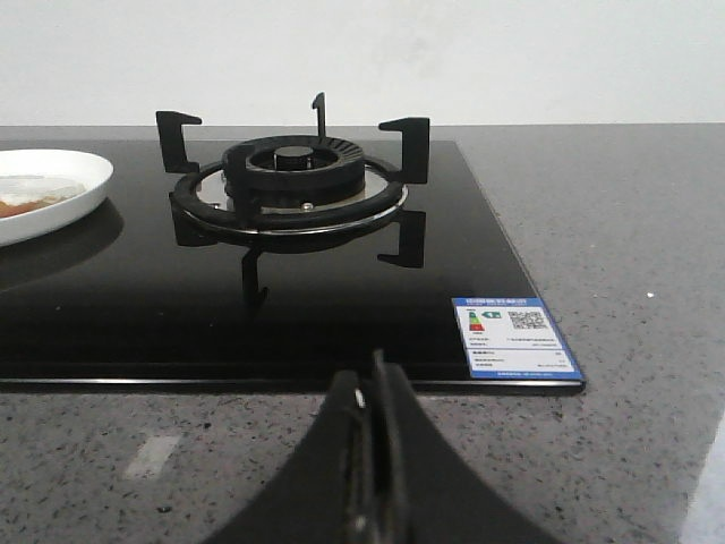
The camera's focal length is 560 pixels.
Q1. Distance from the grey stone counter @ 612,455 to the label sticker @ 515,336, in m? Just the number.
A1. 0.069

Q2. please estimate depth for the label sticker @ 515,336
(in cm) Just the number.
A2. 26.1

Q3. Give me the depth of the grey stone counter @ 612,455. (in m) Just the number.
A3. 0.206

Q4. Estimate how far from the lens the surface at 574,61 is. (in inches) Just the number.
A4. 25.7

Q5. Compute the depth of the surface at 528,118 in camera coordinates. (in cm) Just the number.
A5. 68.4

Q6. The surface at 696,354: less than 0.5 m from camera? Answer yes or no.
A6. yes

